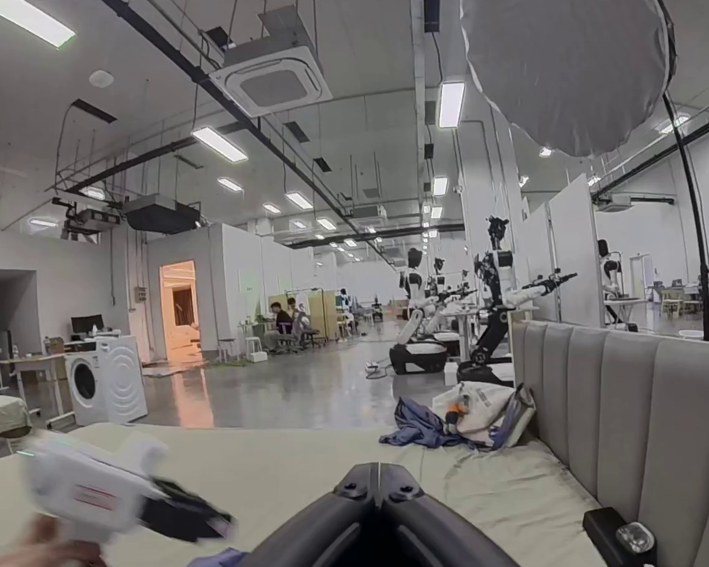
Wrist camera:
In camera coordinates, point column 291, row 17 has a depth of 4.40 m.
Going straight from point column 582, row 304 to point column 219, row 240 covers 6.73 m.
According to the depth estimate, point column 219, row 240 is 7.23 m from the camera.
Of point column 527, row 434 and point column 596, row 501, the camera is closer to point column 596, row 501.
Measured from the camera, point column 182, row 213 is 7.10 m away.
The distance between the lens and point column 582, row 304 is 2.59 m.
